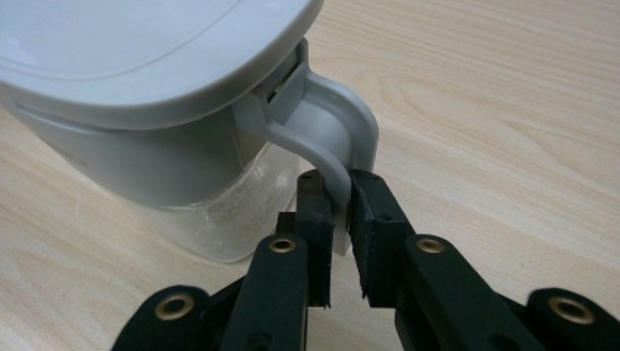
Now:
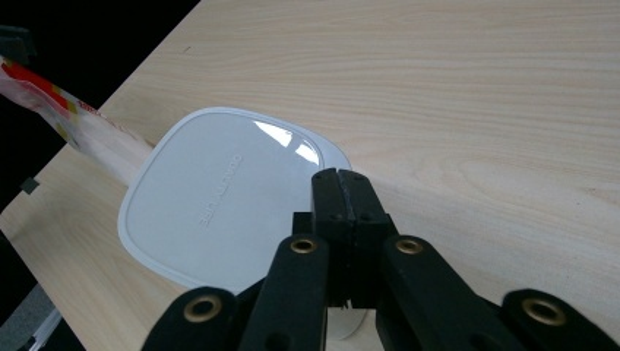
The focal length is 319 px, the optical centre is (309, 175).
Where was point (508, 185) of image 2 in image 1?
[444, 109]
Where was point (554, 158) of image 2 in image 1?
[485, 92]
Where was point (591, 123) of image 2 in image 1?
[515, 68]
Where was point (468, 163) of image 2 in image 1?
[407, 83]
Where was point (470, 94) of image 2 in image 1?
[412, 21]
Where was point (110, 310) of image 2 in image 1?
out of view
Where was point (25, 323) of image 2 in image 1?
out of view
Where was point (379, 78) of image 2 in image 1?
out of view
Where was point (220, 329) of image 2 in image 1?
on the gripper
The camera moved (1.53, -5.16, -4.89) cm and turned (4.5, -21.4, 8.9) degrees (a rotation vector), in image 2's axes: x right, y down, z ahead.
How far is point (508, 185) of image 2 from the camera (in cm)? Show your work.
Match in image 1: (444, 109)
Lens distortion: small
Corrected for the turn = (444, 109) rotated by (-4.5, 21.4, -8.9) degrees = (600, 85)
Parallax in y = 85 − 185 = -100 px
Pixels from centre = 85 − 175 = -90 px
Depth = (focal length × move down − pixels from centre × move ahead) / parallax = (319 × (-5.16) − (-90) × (-4.89)) / (-100) = (-1646.04 − 440.1) / (-100) = -2086.14 / (-100) = 20.9 cm
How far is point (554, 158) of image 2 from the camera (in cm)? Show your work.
Match in image 1: (485, 92)
Lens distortion: small
Corrected for the turn = (485, 92) rotated by (-4.5, 21.4, -8.9) degrees = (663, 49)
Parallax in x = 663 − 554 = 109 px
Pixels from centre = 663 − 309 = 354 px
Depth = (focal length × move right − pixels from centre × move ahead) / parallax = (319 × 1.53 − 354 × (-4.89)) / 109 = (488.07 − (-1731.06)) / 109 = 2219.13 / 109 = 20.4 cm
